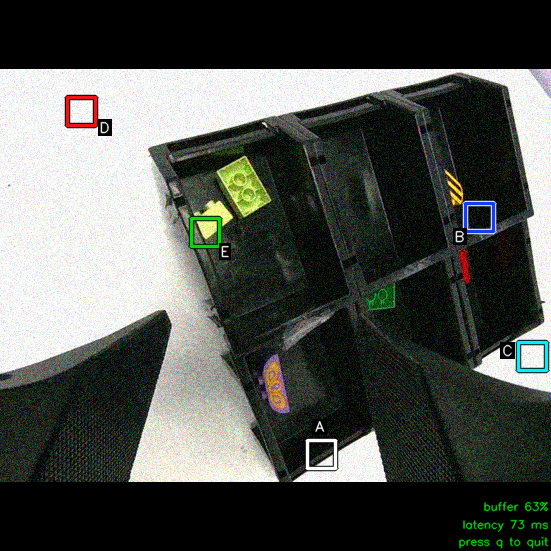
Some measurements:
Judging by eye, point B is 41.6 cm from the camera.
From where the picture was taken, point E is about 28.8 cm away.
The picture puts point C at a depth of 51.8 cm.
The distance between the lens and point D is 28.2 cm.
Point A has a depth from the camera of 34.4 cm.
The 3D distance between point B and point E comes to 34.2 cm.
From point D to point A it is 39.1 cm.
